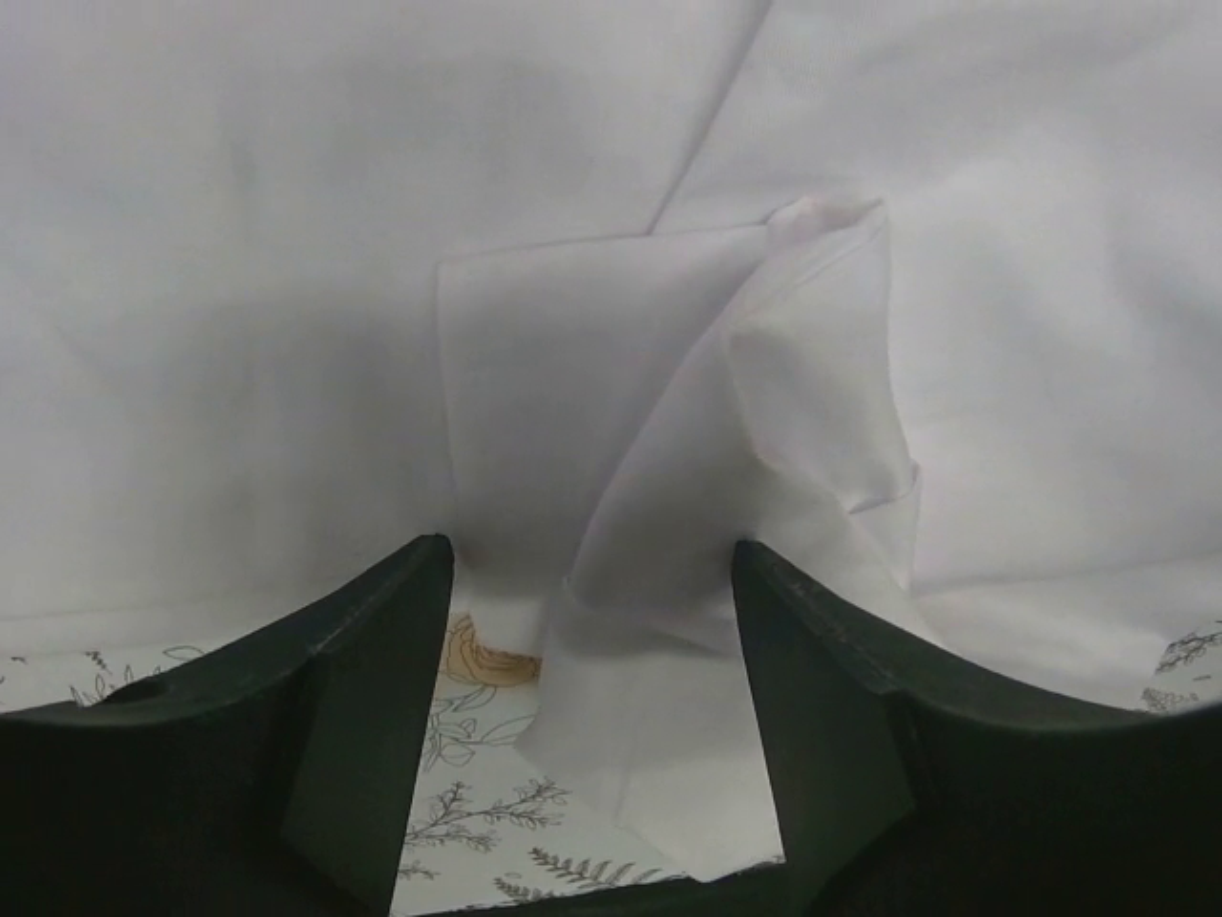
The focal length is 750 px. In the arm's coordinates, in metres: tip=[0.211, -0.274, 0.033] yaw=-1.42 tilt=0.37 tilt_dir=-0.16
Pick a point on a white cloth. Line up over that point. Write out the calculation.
White cloth: at (243, 405)
Going straight down, the gripper lands at: (589, 556)
Offset right in the picture ≈ -0.062 m
Offset up in the picture ≈ 0.033 m
Picture right, in the arm's axes = (cos(yaw), sin(yaw)) = (cos(-1.42), sin(-1.42)) = (0.150, -0.989)
Picture up, in the arm's axes = (-sin(yaw), cos(yaw)) = (0.989, 0.150)
Move = offset right × picture right + offset up × picture up = -0.062 × (0.150, -0.989) + 0.033 × (0.989, 0.150) = (0.023, 0.066) m
Goal = tip + move = (0.211, -0.274) + (0.023, 0.066) = (0.234, -0.208) m
Distance to move = √(0.023² + 0.066²) = 0.070 m
Lined up to begin with (within 0.02 m)? 0.070 ≥ 0.02, so no
